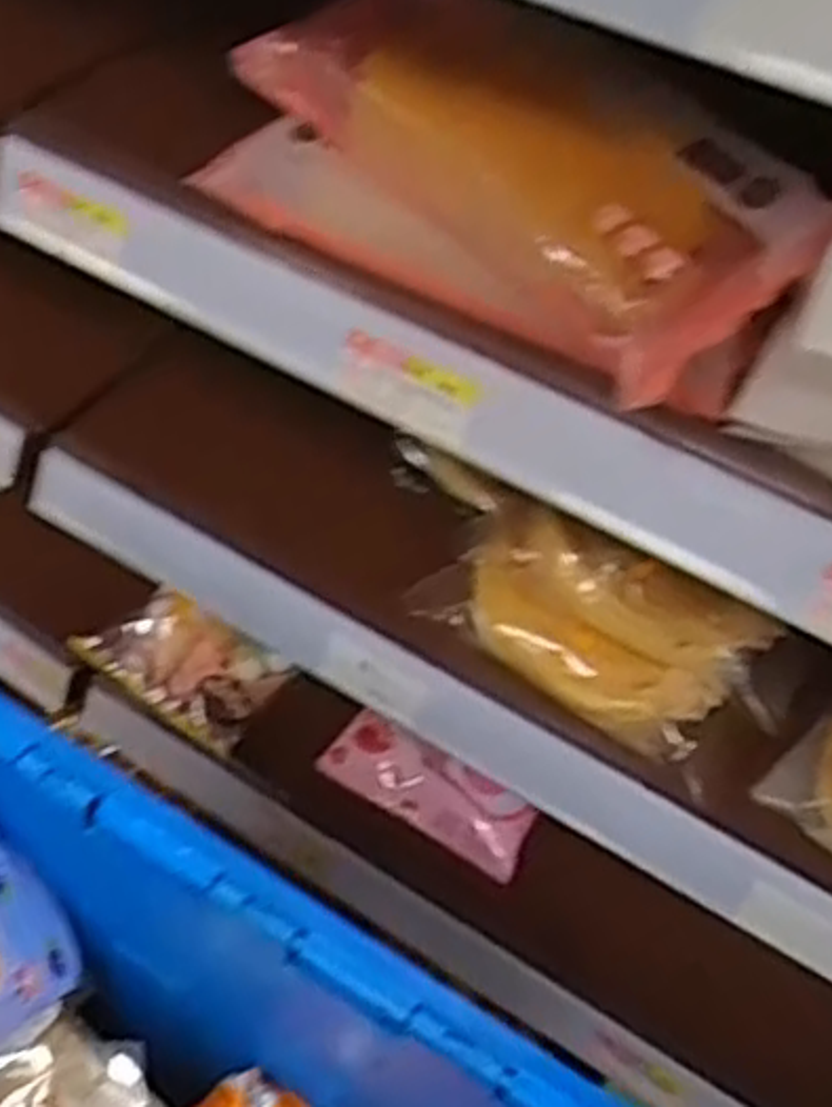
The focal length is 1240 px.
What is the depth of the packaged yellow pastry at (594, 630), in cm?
63.3
